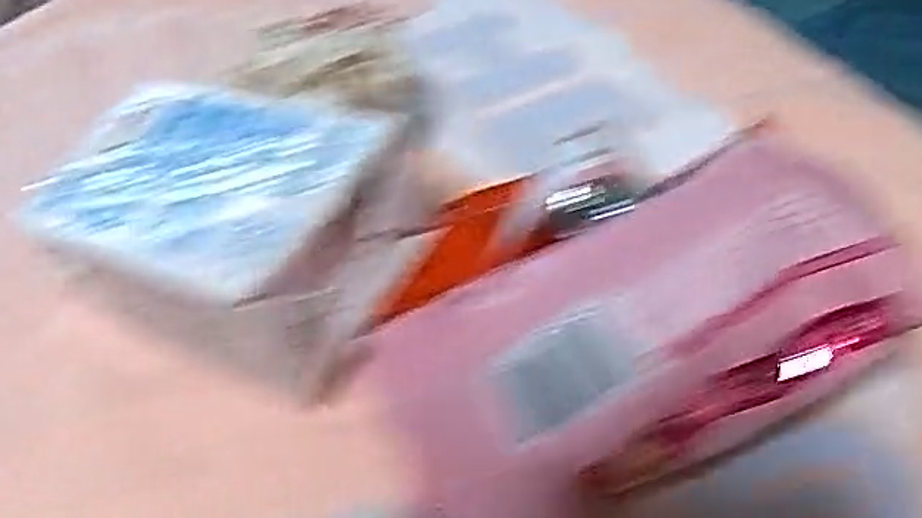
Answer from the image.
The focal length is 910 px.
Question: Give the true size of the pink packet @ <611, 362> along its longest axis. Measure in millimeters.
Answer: around 109 mm

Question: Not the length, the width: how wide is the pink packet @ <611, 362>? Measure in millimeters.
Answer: around 57 mm

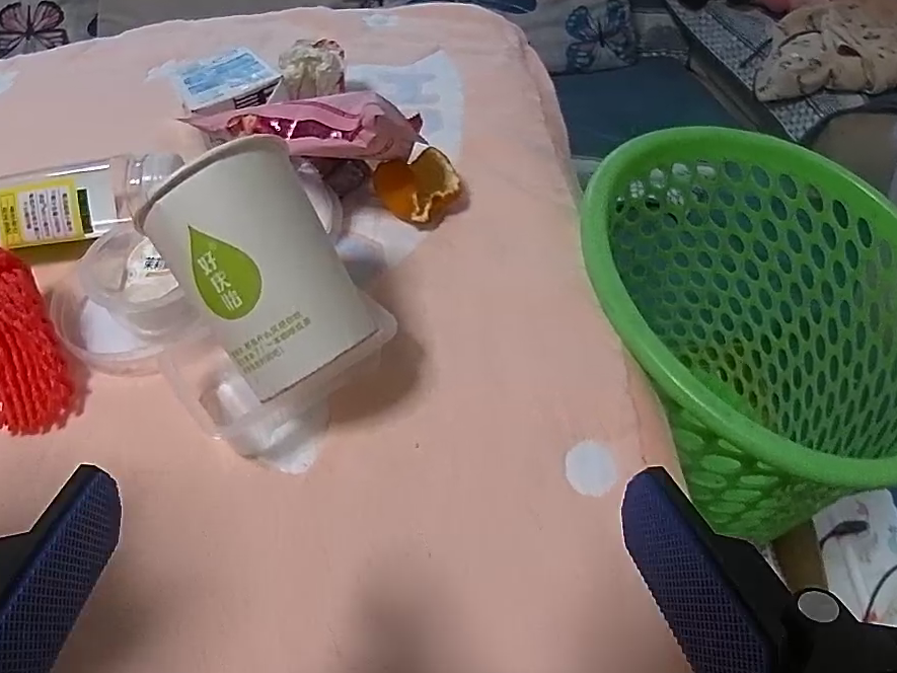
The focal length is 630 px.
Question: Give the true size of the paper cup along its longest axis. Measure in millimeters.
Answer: around 84 mm

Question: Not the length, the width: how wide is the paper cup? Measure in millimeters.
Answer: around 52 mm

